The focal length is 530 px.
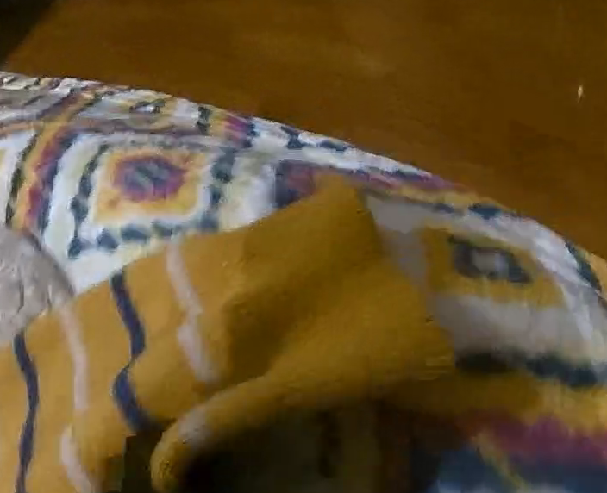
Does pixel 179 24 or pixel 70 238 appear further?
pixel 179 24

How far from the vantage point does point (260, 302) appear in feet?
0.389

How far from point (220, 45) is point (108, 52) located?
45.8cm

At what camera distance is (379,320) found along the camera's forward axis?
0.114 metres

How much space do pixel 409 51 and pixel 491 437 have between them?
984mm

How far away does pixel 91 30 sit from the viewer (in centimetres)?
161.5

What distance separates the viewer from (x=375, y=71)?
98.7cm

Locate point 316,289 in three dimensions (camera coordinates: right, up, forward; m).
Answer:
(0.003, -0.010, 0.122)

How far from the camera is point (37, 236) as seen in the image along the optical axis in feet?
0.661

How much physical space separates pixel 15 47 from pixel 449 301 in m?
2.334

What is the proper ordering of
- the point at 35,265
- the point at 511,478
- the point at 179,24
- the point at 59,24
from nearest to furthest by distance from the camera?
the point at 511,478 → the point at 35,265 → the point at 179,24 → the point at 59,24

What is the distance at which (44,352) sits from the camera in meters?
0.153

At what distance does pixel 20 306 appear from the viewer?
0.593 feet

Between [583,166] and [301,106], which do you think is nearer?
[583,166]

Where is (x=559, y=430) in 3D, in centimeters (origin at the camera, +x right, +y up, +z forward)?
(6.2, -3.9, 10.7)

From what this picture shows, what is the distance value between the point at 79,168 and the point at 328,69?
90.2cm

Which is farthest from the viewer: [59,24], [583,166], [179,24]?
[59,24]

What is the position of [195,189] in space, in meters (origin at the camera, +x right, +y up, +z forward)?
(-0.037, 0.020, 0.182)

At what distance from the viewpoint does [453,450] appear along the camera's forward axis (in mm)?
113

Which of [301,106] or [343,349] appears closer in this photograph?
[343,349]

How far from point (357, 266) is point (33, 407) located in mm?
110

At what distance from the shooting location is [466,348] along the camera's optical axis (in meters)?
0.122
